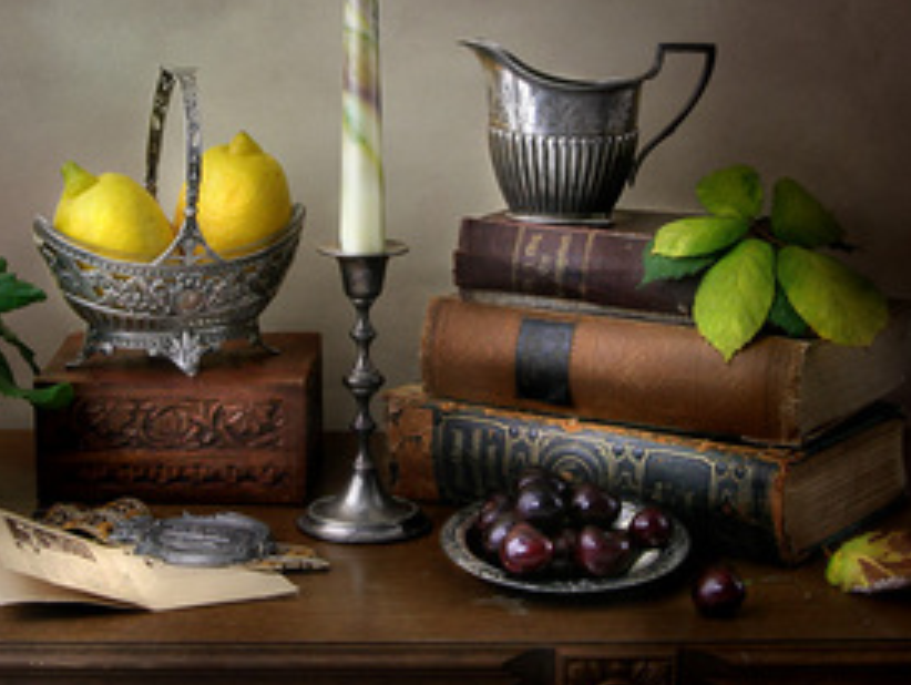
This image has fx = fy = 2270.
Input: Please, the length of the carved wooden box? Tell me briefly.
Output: 16 cm, roughly.
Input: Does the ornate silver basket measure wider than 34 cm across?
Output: no
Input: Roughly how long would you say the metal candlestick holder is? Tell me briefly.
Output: It's 15 cm long.
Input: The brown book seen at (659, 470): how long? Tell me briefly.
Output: My estimate is 28 cm.
